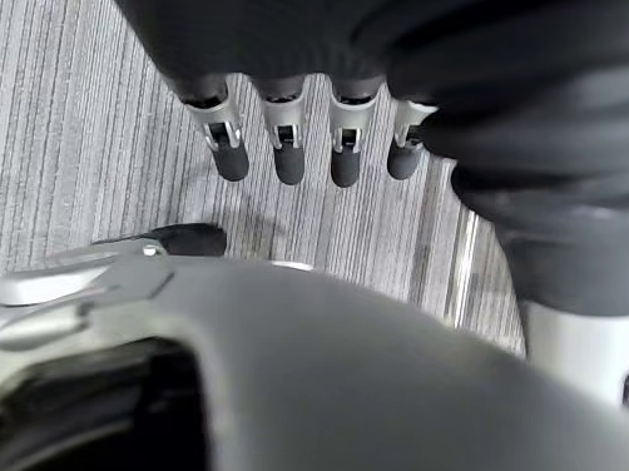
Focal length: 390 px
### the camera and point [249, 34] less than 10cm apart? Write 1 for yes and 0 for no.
1

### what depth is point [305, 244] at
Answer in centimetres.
61

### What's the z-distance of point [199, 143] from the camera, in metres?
0.57

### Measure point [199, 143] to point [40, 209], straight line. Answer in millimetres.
210

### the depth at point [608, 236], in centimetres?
5

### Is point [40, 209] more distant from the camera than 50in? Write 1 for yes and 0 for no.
0

